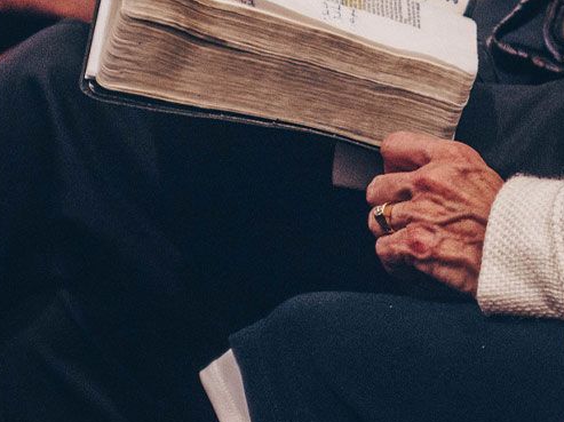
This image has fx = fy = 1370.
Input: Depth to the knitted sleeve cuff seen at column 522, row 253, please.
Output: 75.5 centimetres
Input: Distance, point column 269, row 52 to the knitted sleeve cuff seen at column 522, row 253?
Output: 18.2 centimetres
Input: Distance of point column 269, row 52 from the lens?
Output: 79.7 centimetres
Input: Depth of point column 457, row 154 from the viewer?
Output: 81.1 centimetres
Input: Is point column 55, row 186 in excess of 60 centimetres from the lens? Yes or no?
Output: Yes
